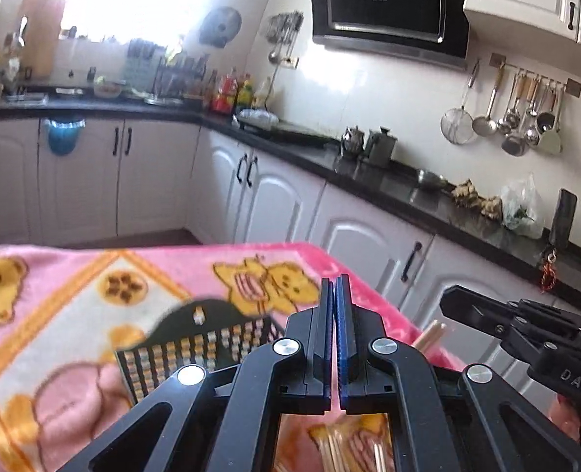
Seen from the camera, point (284, 29) lies at a depth of one hundred sixty-six centimetres.
The image puts point (262, 76) at a depth of one hundred eighty-two centimetres.
In terms of distance to the camera, between point (468, 286) and point (557, 296) the larger belongs to point (468, 286).
